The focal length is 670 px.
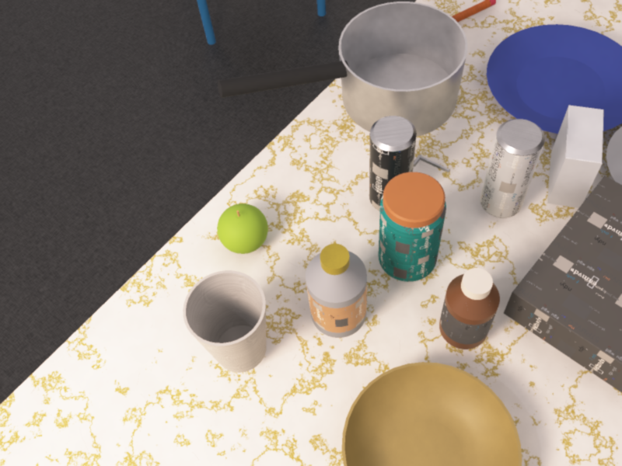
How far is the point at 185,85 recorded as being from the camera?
212.2cm

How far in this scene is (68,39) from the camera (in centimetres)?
227.3

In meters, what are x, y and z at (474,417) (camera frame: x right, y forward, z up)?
(0.172, 0.709, -0.194)

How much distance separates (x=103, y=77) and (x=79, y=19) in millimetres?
311

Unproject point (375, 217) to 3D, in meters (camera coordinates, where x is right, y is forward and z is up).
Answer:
(0.083, 0.865, 0.019)

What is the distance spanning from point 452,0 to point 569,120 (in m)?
0.364

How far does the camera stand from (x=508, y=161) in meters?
0.757

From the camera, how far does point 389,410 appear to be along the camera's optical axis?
722 millimetres

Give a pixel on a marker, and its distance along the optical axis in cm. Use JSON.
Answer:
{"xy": [473, 10], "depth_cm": 104.2}

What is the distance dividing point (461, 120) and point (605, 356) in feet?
1.267

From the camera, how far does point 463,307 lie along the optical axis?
695mm

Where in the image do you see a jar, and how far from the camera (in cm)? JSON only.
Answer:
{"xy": [410, 226], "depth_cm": 70.8}

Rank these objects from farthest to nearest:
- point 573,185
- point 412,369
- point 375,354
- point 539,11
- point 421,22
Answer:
point 539,11, point 421,22, point 573,185, point 375,354, point 412,369

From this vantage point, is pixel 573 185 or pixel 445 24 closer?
pixel 573 185

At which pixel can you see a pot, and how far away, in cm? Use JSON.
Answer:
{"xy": [388, 61], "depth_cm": 100.5}

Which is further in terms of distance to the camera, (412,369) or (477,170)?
(477,170)

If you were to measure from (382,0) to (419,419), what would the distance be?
184.0cm

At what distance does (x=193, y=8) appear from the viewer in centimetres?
231.1

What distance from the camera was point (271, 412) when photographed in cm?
74.0

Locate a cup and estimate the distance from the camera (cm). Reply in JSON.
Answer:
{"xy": [228, 318], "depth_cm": 77.8}

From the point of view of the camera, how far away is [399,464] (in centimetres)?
69.8
